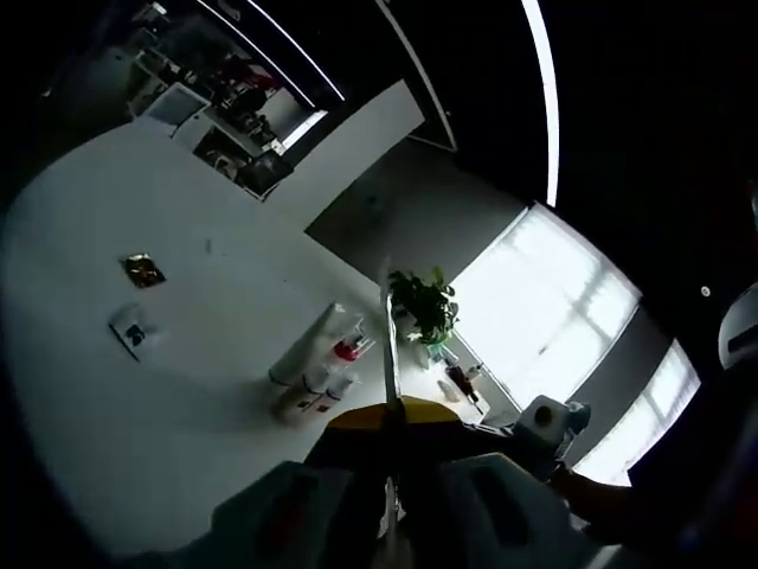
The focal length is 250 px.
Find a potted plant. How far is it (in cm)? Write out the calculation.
Position in the image: (419, 301)
Edge pixels: (421, 278), (430, 344)
Span in pixels = √((430 − 421)² + (344 − 278)²) = 67 px
Actual span ≈ 30.8 cm
Depth = focal length × actual span ÷ span in pixels = 250 × 30.8 ÷ 67 = 114.9 cm
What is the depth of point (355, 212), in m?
3.611
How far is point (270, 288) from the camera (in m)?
0.549
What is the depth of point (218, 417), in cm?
21.2
